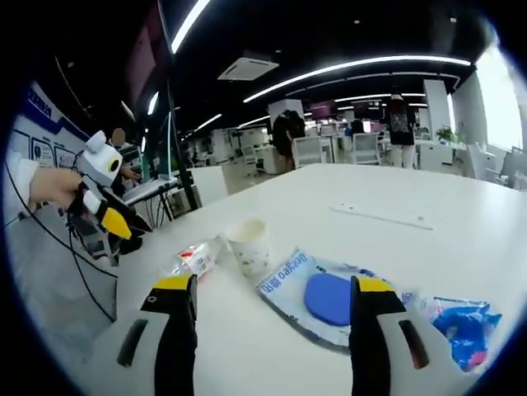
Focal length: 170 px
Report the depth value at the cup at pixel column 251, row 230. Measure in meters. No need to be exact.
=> ~0.28 m
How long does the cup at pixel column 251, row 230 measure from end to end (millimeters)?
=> ~93 mm
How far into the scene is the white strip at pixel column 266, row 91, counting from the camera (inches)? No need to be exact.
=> ~170 in
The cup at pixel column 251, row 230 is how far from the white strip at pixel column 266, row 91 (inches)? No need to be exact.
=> ~203 in
